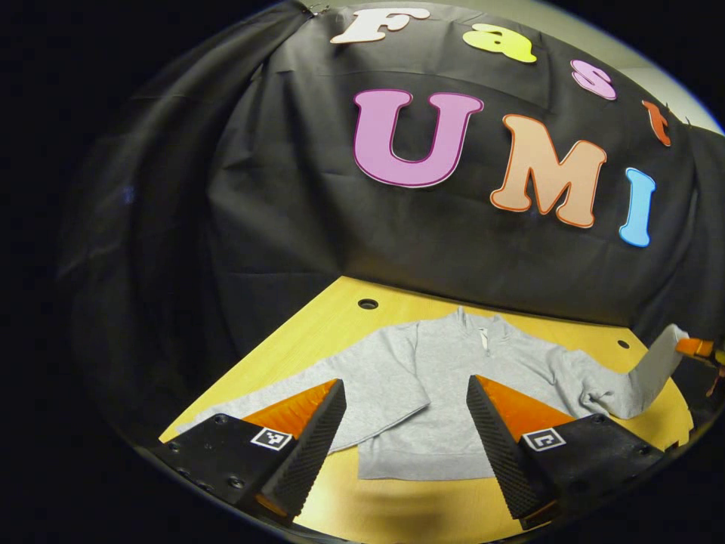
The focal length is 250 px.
[request] what is distance of the spot at (485, 437) to the camera
Report lengths in inches.
[reply] Approximately 3.3 inches.
[request] Not the pixel distance, the real one: how far is the spot at (297, 407) from the grey sweatshirt at (447, 393)? Report lengths in inches. If it isn't there, say 'skip'.
[reply] roughly 12.9 inches
